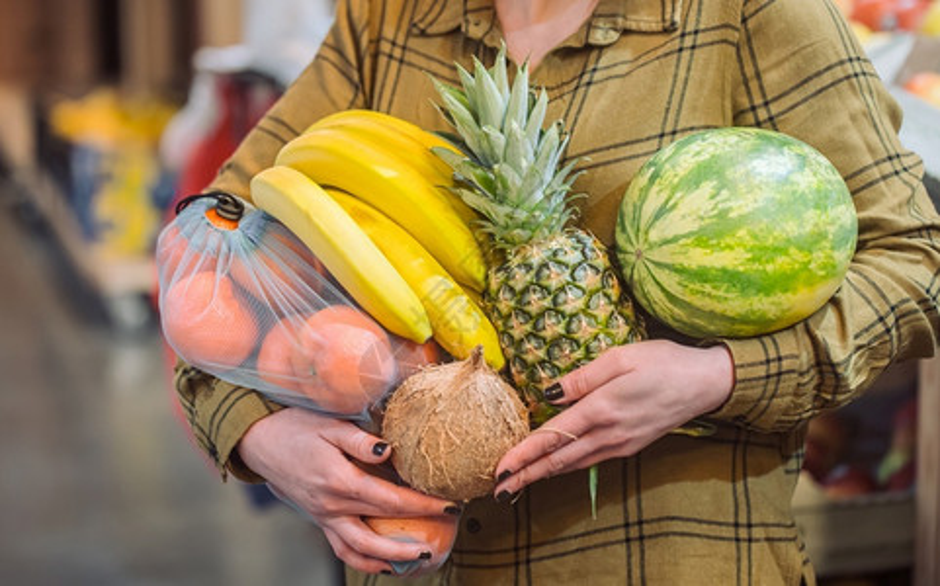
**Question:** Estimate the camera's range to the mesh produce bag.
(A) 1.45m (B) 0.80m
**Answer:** A

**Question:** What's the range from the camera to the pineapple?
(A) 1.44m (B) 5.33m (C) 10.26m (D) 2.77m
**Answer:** A

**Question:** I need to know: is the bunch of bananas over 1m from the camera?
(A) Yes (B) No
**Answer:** A

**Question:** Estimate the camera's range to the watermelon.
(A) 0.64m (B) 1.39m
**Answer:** B

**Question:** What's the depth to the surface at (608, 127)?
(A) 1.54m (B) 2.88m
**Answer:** A

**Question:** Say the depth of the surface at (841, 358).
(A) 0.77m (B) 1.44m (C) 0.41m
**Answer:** B

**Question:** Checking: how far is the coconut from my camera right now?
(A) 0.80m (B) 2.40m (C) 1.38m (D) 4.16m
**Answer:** C

